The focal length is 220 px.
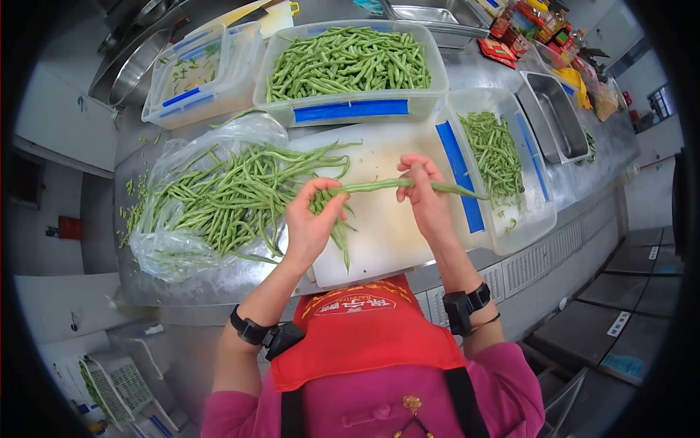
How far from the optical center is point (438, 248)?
303 millimetres

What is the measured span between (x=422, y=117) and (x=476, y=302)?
0.407 m

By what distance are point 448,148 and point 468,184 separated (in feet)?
0.282

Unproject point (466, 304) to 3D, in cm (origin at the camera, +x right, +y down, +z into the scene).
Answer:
(17.9, 14.9, 28.4)

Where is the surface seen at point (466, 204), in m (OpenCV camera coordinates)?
(0.236, -0.004, 0.405)

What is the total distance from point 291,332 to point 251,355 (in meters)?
0.088

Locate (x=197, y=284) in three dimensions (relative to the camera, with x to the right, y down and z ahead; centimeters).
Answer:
(-42.5, 21.9, 49.7)

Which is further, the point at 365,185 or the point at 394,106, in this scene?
the point at 394,106

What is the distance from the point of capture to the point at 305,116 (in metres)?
0.435

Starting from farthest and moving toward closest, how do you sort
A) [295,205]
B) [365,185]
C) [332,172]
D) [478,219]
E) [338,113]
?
[332,172]
[338,113]
[478,219]
[365,185]
[295,205]

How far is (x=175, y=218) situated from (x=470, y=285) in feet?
2.283

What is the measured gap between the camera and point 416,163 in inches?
11.09

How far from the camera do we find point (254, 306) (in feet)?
0.895

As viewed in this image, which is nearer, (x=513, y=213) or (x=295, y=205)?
(x=295, y=205)

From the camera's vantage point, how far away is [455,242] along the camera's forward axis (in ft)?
0.962

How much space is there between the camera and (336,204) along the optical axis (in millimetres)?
285

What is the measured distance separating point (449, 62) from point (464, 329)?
747 mm

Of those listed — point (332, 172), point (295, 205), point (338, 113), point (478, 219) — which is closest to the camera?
point (295, 205)

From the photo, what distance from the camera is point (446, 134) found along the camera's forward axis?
1.372 ft

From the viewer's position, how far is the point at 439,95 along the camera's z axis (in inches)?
15.22

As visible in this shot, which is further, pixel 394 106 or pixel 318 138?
pixel 318 138

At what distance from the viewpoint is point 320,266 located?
483mm

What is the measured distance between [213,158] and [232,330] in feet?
1.520
